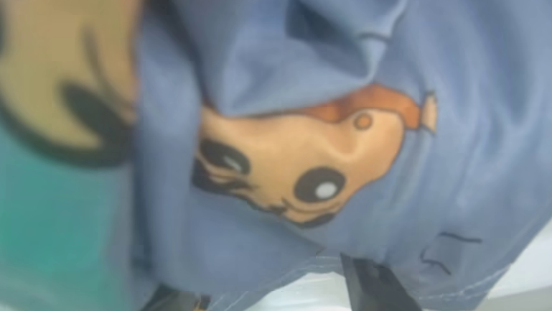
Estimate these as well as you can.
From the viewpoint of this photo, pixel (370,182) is 68 mm away.
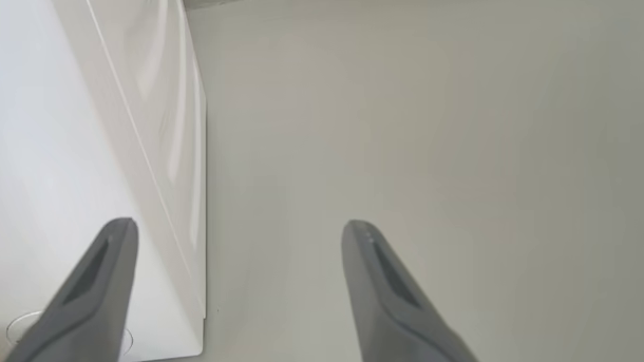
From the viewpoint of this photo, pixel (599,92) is 763 mm away.
